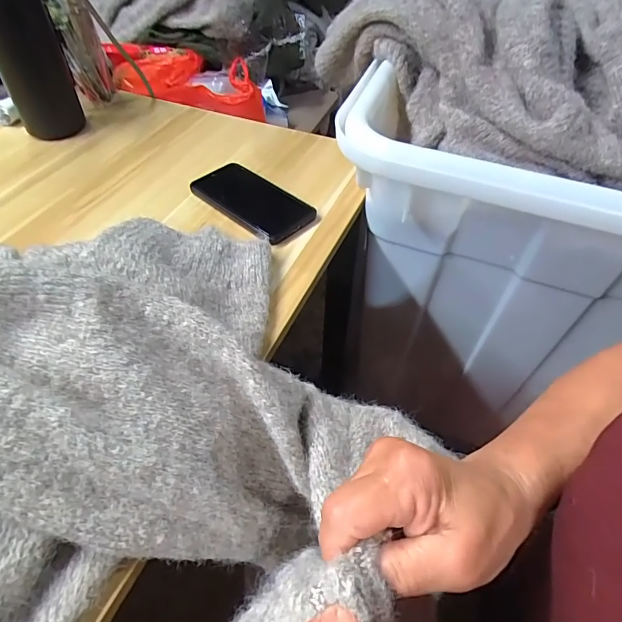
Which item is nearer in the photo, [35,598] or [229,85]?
[35,598]

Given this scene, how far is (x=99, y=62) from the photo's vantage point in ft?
2.147

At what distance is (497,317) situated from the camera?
581mm

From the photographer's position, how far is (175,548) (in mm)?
287

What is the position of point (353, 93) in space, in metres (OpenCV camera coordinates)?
(0.049, -0.248, 0.499)

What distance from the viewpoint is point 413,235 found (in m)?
0.521

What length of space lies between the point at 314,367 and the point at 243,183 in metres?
0.793

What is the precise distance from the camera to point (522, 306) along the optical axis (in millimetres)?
548

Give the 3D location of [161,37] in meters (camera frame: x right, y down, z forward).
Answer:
(-0.293, -0.535, 0.858)

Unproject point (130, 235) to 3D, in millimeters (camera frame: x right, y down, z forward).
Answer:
(-161, -67, 390)

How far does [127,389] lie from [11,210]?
0.364 m

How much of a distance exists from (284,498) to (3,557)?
187 mm

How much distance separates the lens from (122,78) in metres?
0.776

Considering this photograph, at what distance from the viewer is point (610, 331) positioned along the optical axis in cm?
52.3

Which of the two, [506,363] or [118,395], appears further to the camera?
[506,363]

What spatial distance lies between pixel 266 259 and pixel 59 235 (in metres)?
0.246

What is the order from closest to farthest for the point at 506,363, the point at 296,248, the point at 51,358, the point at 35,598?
the point at 35,598, the point at 51,358, the point at 296,248, the point at 506,363

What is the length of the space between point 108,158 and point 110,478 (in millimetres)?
478

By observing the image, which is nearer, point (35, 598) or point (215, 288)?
point (35, 598)

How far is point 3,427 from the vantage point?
0.869 feet

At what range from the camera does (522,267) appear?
0.504 metres

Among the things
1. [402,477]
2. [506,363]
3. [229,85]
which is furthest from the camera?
[229,85]

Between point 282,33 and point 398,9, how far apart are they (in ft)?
0.846
